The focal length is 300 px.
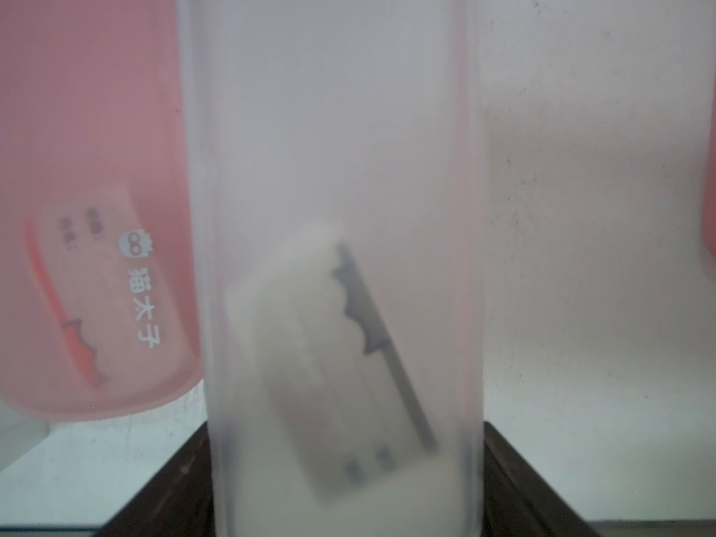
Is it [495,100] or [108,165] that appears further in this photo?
[495,100]

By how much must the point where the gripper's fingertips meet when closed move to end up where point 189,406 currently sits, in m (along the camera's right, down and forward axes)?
(-0.070, 0.003, 0.030)

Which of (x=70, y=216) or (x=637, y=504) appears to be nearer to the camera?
(x=70, y=216)

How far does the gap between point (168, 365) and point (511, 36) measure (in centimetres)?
19.1

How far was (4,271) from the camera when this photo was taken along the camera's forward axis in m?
0.098

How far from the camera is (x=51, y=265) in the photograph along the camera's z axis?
0.100 meters

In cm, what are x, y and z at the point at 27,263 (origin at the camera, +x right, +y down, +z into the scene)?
(-10.9, -0.2, 9.9)

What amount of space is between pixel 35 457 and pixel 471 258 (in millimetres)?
194

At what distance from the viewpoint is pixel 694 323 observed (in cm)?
15.5

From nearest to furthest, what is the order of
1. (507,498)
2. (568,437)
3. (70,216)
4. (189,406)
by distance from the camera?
1. (507,498)
2. (70,216)
3. (189,406)
4. (568,437)

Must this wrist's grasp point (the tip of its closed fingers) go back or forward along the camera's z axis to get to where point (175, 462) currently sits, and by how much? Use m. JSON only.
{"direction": "back", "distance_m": 0.022}

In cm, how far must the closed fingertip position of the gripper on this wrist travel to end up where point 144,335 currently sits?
8.1

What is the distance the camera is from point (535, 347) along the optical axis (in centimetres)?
14.4

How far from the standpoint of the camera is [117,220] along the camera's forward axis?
103 mm

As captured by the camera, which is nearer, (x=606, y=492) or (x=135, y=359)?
(x=135, y=359)

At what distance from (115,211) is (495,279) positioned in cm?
15.3

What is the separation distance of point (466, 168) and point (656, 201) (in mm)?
99

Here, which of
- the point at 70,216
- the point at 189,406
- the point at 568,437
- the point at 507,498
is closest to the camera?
the point at 507,498

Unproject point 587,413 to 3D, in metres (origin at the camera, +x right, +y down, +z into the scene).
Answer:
(0.114, 0.067, 0.149)

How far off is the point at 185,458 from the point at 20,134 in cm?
11.1

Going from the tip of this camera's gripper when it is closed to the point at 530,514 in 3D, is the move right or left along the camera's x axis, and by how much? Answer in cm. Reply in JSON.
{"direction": "right", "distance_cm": 3.9}

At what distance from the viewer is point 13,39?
0.317 ft

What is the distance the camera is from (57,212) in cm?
10.0

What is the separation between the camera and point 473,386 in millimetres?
139

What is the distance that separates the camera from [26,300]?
0.099 m

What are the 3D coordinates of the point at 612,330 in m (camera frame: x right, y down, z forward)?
(0.126, 0.028, 0.149)

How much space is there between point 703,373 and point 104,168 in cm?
28.4
